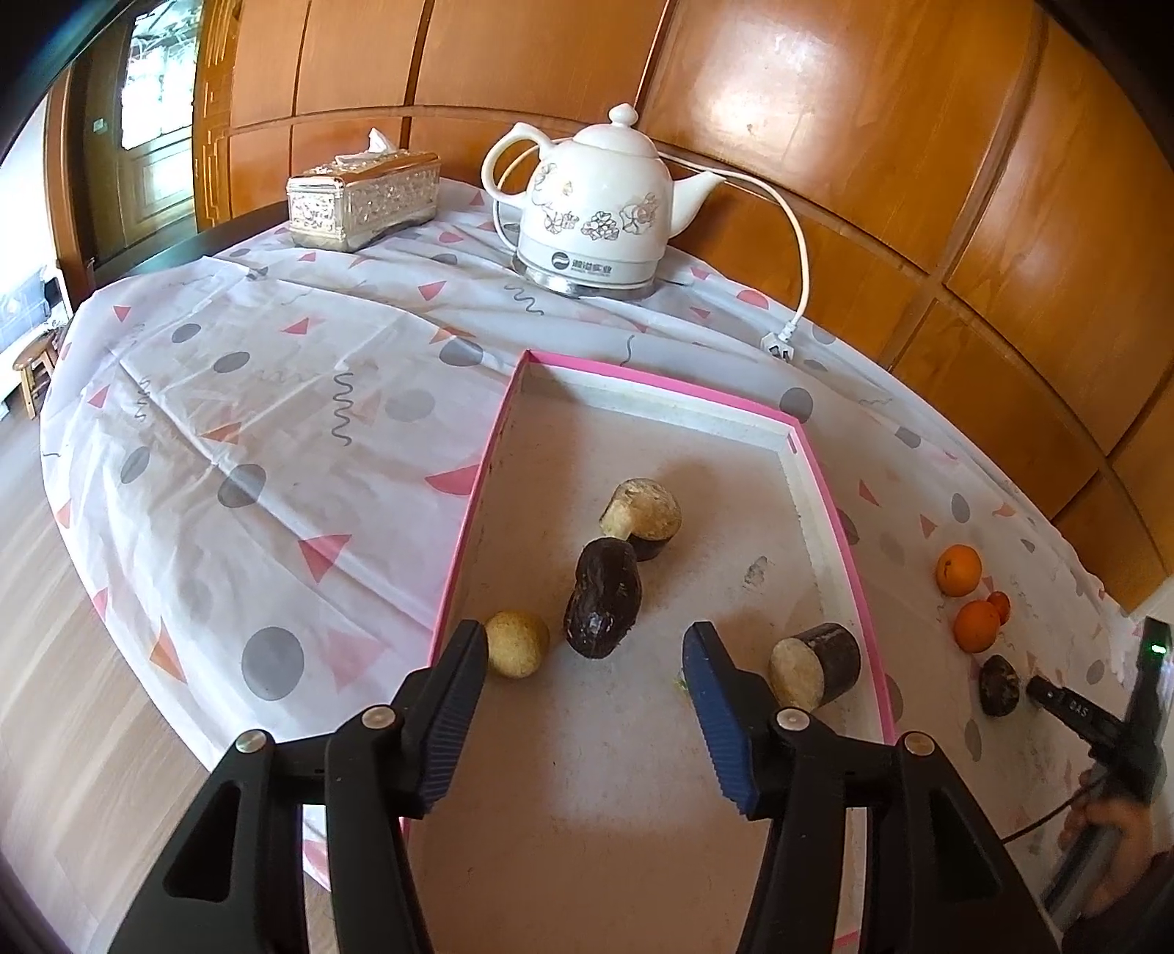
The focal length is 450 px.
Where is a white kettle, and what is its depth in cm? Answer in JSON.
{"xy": [601, 203], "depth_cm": 32.6}
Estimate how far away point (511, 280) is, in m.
0.37
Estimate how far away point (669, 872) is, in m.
0.12
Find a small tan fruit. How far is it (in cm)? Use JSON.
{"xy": [519, 637], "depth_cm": 15.1}
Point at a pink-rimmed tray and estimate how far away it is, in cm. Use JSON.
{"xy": [585, 826], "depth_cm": 13.2}
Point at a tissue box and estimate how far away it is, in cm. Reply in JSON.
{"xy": [344, 203], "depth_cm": 34.6}
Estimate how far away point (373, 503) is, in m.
0.20
